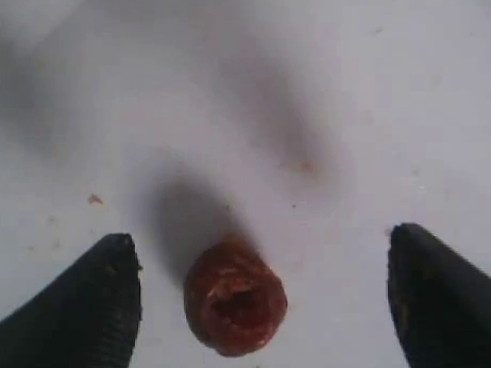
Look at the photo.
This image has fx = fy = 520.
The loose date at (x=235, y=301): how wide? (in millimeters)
25 mm.

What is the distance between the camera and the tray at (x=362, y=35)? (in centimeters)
14.0 cm.

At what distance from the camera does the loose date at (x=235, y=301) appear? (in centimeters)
13.0 cm.

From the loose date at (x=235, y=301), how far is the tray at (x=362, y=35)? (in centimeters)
7.6 cm.

